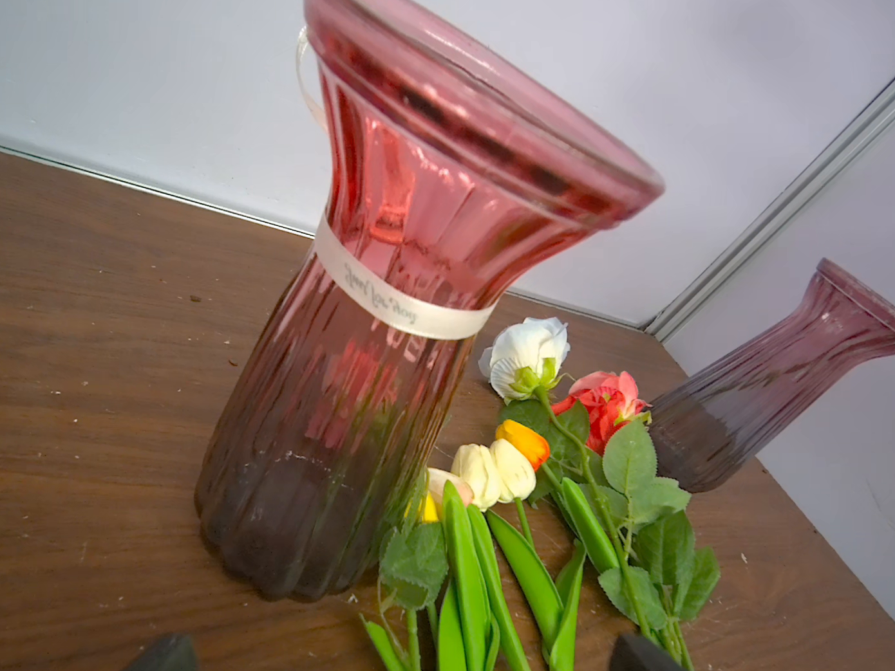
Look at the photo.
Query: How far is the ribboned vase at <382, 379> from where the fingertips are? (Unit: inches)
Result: about 2.7 inches
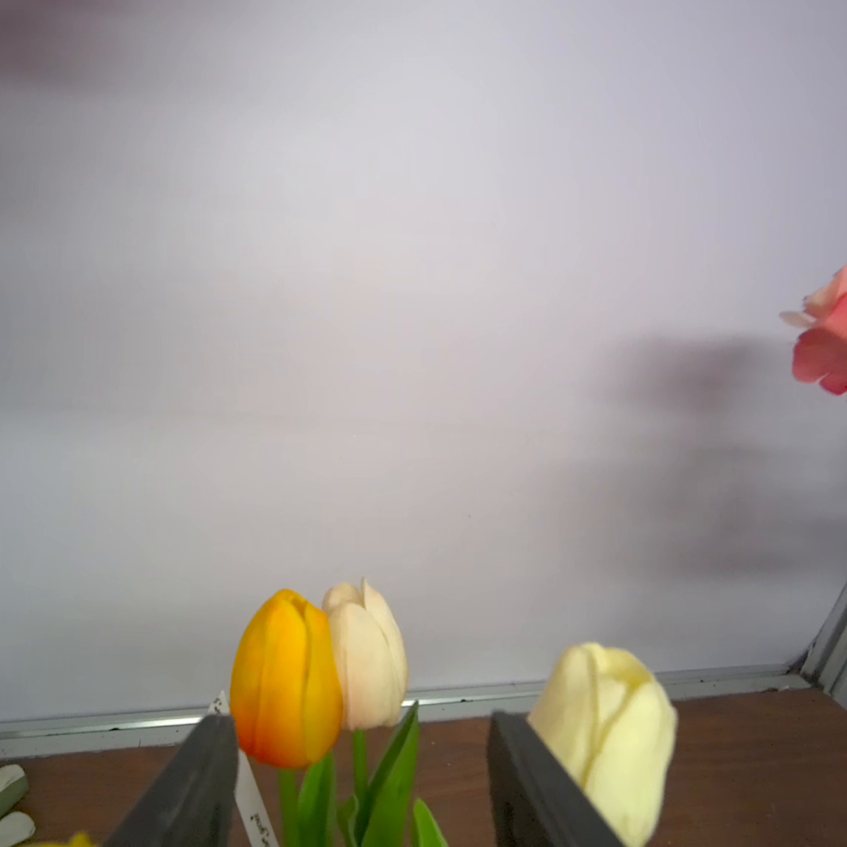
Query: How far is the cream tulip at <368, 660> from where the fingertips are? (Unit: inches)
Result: about 2.8 inches
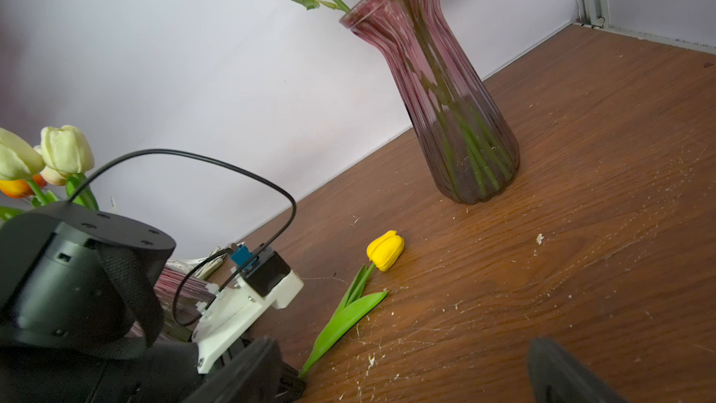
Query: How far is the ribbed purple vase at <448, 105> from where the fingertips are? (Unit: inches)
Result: about 8.4 inches
